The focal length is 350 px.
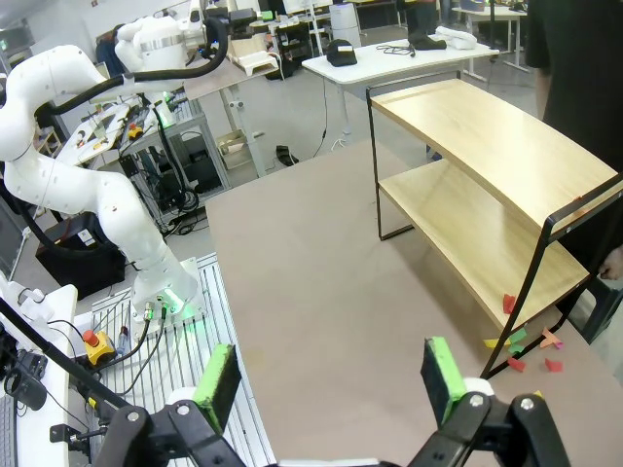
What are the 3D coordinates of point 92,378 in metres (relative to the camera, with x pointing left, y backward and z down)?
(0.396, -0.523, 0.251)

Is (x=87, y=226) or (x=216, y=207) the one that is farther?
(x=87, y=226)

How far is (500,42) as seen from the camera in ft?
13.449

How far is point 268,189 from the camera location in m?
1.038

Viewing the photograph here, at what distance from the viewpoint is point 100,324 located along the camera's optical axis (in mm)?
961

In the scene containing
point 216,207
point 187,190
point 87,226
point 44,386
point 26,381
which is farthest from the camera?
point 187,190

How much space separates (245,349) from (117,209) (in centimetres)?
40.4

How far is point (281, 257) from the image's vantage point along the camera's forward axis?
2.710 feet

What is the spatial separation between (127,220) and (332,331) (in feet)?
1.615

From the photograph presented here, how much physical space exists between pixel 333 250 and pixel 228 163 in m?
2.347

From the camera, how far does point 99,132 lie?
211.7cm

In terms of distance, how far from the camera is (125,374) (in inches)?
32.24

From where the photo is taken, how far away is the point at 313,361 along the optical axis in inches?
24.35

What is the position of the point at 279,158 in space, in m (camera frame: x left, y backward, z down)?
(0.240, -2.786, -0.676)

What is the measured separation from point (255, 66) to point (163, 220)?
123.6cm

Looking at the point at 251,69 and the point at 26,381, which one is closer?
the point at 26,381

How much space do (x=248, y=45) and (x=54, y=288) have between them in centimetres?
234.2

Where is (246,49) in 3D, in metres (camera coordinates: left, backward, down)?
(0.410, -2.036, -1.258)

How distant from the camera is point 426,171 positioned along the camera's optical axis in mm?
693

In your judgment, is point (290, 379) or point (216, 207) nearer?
point (290, 379)

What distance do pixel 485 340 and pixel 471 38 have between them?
1991 mm

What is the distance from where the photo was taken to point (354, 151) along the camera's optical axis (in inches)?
43.37

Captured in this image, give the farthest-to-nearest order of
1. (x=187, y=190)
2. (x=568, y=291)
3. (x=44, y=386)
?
(x=187, y=190), (x=44, y=386), (x=568, y=291)
